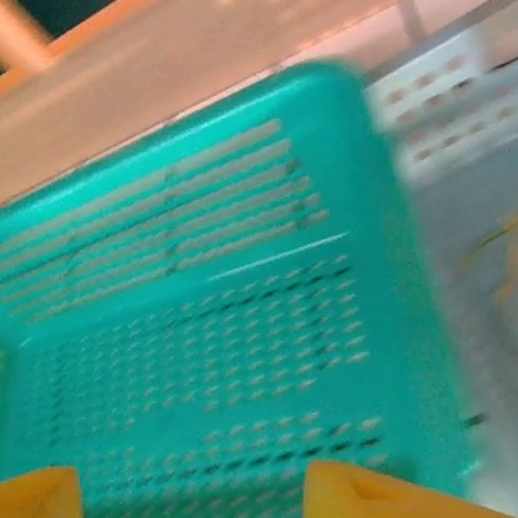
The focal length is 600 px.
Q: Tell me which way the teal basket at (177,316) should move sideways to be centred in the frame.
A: Right.
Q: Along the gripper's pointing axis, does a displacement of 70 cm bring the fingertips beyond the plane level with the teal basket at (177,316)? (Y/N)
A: Y.
